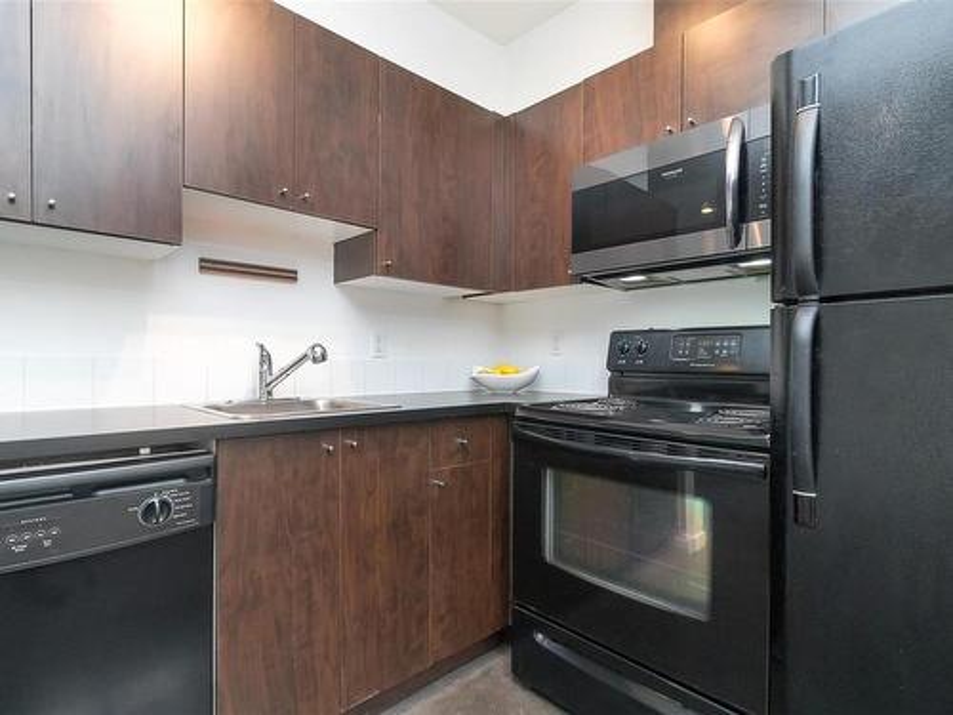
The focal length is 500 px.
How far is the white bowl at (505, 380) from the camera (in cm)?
238.9
